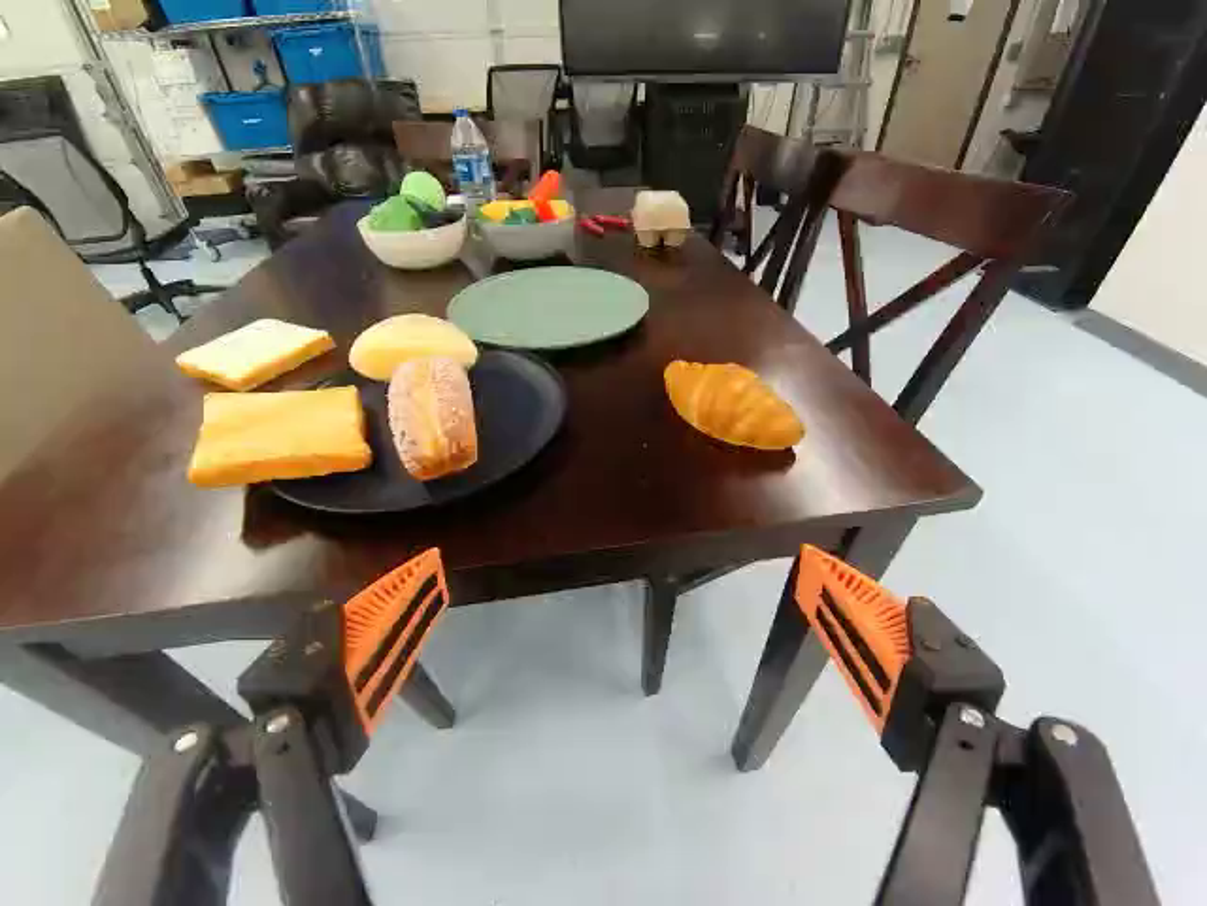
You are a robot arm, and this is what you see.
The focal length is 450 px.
### Which one is closer up, the black plate at (519, 440) or the small carton? Format: JSON
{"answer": "black plate"}

### From the small carton, how far is the round bun in millimetres? Format: JSON
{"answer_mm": 535}

### How far do you reckon the sprinkled roll is from the empty green plate at (551, 306) in millimetres? Format: JSON
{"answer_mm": 302}

### How long is the golden croissant in millimetres? Format: JSON
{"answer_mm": 112}

